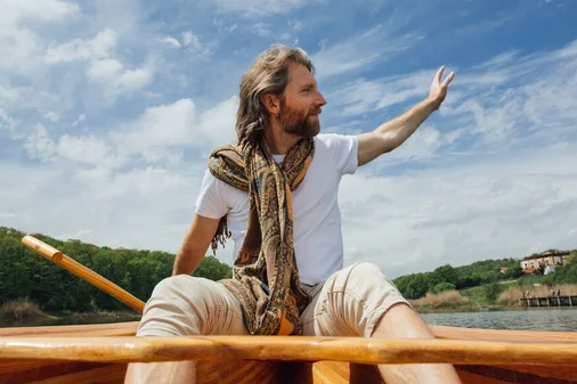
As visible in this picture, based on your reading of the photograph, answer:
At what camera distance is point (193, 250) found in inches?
80.6

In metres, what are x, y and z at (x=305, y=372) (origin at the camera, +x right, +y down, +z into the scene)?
(0.08, 0.85, 2.32)

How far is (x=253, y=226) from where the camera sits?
1.76 m

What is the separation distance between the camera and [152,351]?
72cm

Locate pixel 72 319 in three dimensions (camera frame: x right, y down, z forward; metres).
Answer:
(-18.19, 10.74, 41.18)

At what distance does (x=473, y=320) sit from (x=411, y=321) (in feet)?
75.3

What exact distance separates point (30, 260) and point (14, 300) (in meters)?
4.10

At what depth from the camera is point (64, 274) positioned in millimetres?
42802

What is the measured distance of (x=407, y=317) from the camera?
1.15 metres

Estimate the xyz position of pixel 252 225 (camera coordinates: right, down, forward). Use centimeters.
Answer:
(-13, 12, 176)

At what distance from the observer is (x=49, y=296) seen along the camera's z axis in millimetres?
40989

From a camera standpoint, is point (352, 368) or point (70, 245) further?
point (70, 245)

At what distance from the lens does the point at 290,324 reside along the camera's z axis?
150 cm

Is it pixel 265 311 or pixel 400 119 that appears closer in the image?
pixel 265 311

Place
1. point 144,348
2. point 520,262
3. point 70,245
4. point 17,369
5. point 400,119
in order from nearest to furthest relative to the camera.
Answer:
point 144,348, point 17,369, point 400,119, point 70,245, point 520,262

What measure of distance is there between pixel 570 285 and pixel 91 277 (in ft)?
158

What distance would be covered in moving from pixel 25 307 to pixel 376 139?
138ft

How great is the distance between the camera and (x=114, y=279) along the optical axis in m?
47.0

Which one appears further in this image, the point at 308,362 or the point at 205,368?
the point at 308,362

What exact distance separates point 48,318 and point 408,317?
43.9 metres

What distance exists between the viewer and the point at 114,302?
156 feet

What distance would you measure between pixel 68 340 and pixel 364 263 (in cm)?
79

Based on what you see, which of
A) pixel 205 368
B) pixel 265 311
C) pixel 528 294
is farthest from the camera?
pixel 528 294
